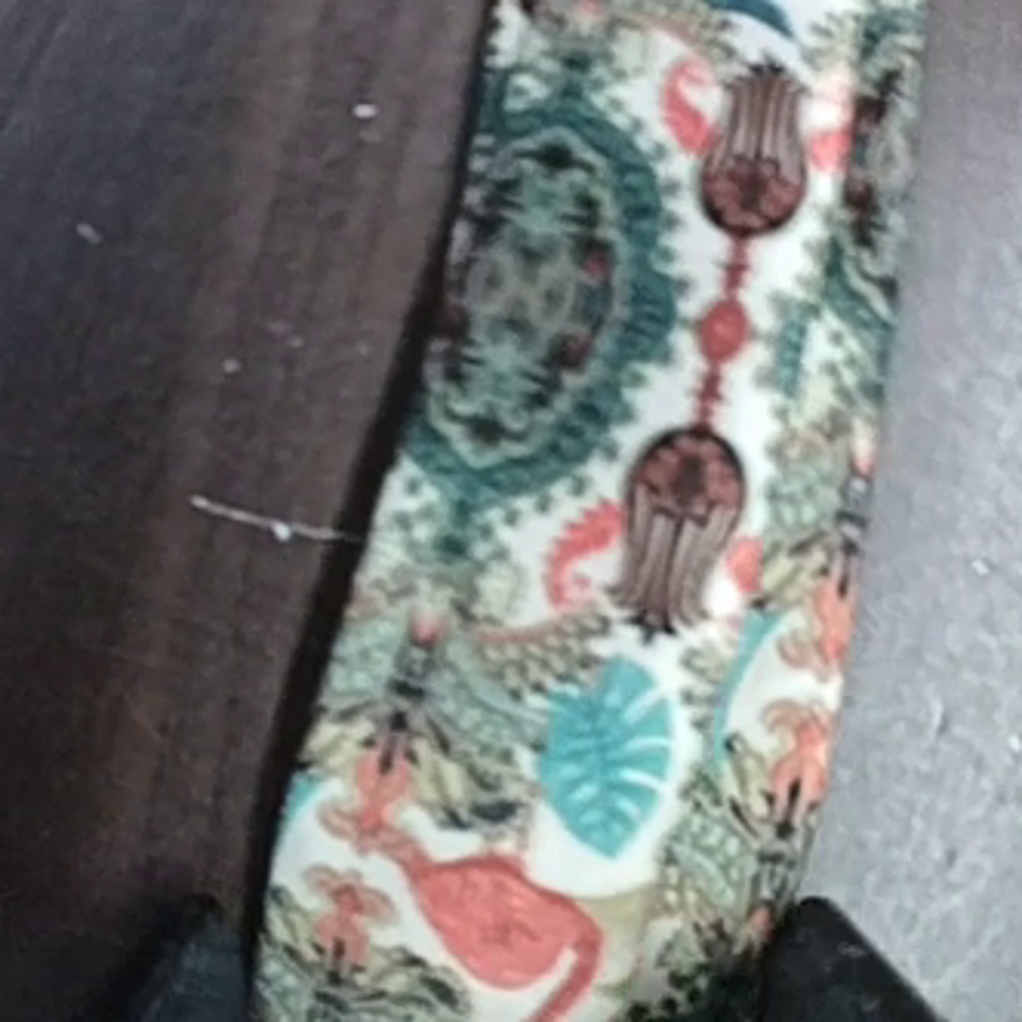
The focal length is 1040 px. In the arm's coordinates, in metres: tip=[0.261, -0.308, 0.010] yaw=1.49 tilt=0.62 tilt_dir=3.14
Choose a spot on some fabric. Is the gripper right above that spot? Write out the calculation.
Fabric: at (567, 758)
Spot straight below the gripper: (505, 956)
Error right in the picture ≈ 0.005 m
Error up in the picture ≈ 0.022 m
Picture right, in the arm's axes = (cos(yaw), sin(yaw)) = (cos(1.49), sin(1.49)) = (0.081, 0.997)
Picture up, in the arm's axes = (-sin(yaw), cos(yaw)) = (-0.997, 0.081)
Move = error right × picture right + error up × picture up = 0.005 × (0.081, 0.997) + 0.022 × (-0.997, 0.081) = (-0.022, 0.007) m
Goal = tip + move = (0.261, -0.308) + (-0.022, 0.007) = (0.239, -0.301) m
Length of the move = √((-0.022)² + 0.007²) = 0.023 m
Lined up (within 0.02 m)? 0.023 ≥ 0.02, so no
